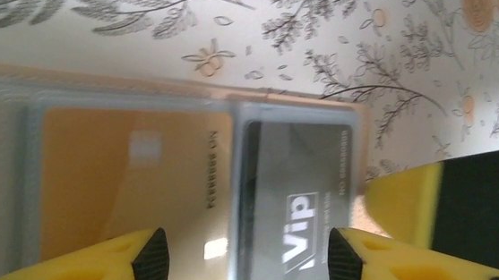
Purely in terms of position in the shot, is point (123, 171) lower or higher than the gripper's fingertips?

higher

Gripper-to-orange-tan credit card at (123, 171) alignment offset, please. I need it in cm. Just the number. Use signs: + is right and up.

(-3.6, 1.4)

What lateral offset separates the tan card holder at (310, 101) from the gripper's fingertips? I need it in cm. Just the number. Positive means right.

2.7

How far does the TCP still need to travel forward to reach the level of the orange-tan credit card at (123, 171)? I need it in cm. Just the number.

1.4

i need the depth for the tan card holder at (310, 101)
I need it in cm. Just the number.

14.8

